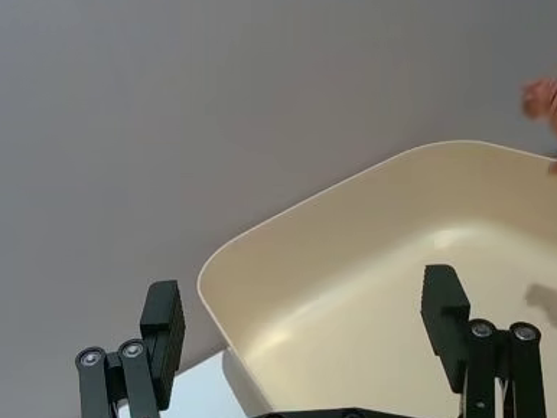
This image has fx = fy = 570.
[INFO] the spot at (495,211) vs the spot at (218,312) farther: The spot at (495,211).
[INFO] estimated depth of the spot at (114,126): 346 mm.
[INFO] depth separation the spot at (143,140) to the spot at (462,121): 122 mm.
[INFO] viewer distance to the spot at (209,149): 380 mm.
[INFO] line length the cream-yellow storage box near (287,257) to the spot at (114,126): 155 mm.
